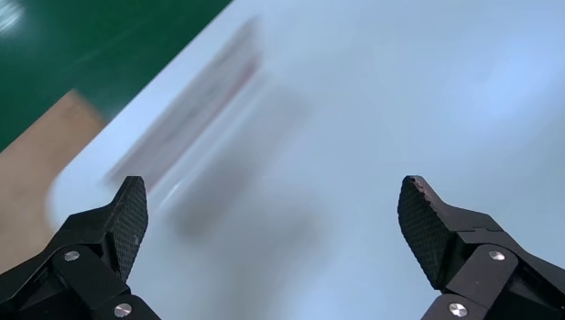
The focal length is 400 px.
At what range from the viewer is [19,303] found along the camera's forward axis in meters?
0.089

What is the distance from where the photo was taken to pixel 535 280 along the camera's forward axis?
109 mm

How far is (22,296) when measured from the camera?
9.0 centimetres

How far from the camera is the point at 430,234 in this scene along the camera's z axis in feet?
0.447

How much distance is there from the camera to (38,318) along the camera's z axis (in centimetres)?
9.1
